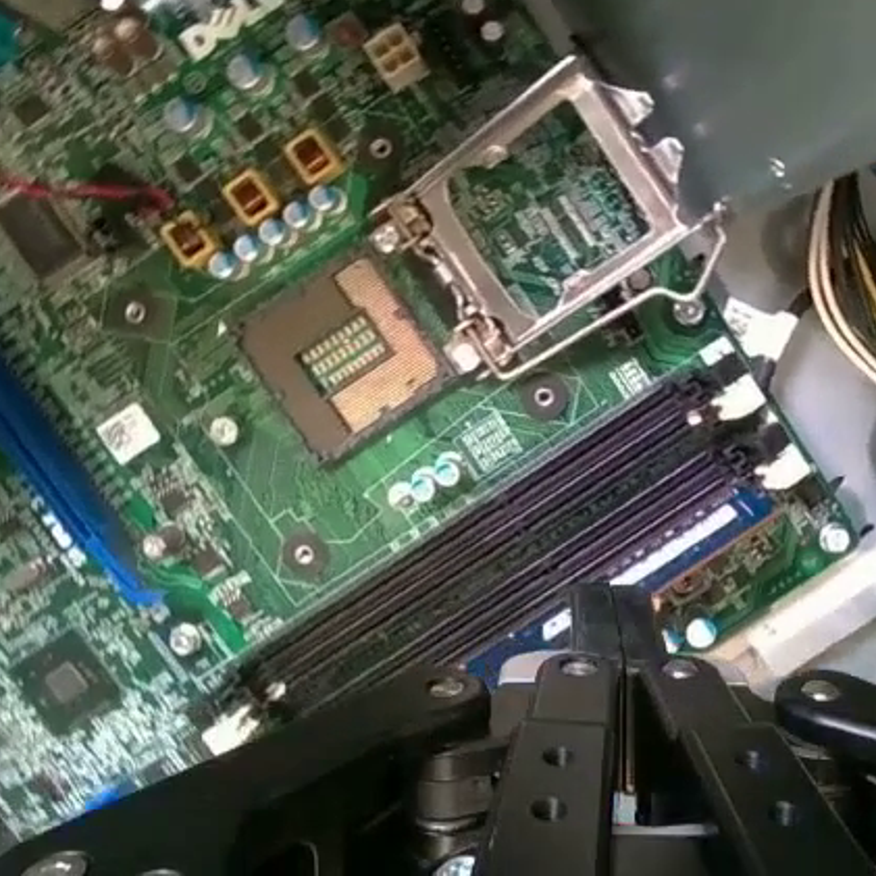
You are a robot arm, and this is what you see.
<question>In standard pixel coordinates, does the blue strip have a smaller x-coordinate than the bare CPU socket?</question>
<answer>no</answer>
<question>Which direction, as seen by the camera, would carry the blue strip toward the bare CPU socket rather than away from it: left or right?</question>
<answer>left</answer>
